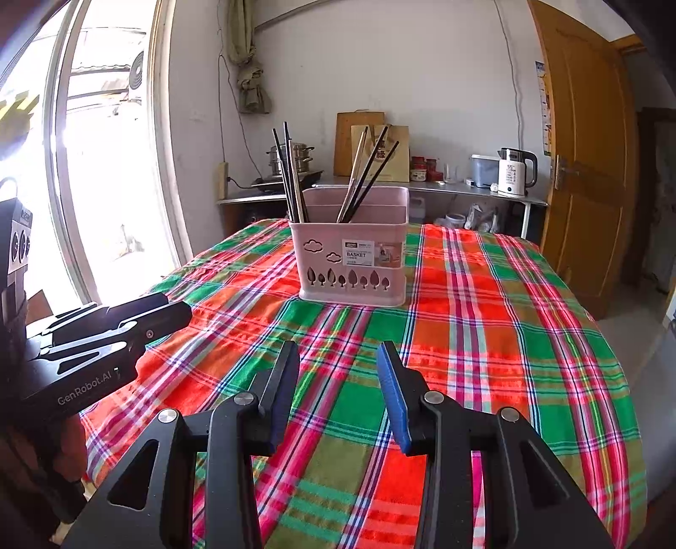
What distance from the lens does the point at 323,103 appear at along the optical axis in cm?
142.4

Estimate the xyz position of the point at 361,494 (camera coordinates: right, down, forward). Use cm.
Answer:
(1.7, 14.4, 13.4)

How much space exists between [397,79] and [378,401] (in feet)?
5.702

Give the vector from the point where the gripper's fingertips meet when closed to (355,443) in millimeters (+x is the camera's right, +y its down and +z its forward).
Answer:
(14, 86, 43)

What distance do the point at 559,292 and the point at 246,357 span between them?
46.7 cm

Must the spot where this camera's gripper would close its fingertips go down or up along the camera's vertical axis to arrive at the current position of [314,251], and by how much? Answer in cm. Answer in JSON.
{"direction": "up", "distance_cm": 7.6}

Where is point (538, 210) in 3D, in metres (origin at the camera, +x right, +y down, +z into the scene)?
(1.017, -0.368, 0.978)

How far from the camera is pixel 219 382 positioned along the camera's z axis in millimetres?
230

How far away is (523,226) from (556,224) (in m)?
0.210

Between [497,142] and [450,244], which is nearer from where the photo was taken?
[450,244]

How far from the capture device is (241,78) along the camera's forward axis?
1.269 metres

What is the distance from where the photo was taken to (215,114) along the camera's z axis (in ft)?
3.977

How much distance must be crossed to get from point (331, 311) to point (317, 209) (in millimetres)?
137

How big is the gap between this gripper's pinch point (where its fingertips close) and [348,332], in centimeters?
16.1

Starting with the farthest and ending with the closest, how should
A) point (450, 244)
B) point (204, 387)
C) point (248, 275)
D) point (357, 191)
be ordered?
point (450, 244) > point (248, 275) > point (357, 191) > point (204, 387)

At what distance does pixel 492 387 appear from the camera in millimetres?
197

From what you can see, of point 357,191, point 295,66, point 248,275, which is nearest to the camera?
point 357,191

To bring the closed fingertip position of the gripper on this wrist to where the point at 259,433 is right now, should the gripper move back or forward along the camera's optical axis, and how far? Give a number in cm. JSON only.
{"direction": "back", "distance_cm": 6.5}

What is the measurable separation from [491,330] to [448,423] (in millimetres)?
250

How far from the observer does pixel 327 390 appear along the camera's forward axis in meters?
0.222

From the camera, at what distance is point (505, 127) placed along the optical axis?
1131mm

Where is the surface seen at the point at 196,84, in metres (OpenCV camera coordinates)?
(-0.807, -1.150, 1.001)

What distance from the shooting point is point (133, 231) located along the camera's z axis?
2778 mm

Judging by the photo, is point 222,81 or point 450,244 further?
point 222,81

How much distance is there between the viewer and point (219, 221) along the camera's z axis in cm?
148.7

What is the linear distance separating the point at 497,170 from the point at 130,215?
3933 millimetres

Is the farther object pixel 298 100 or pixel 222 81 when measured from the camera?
pixel 298 100
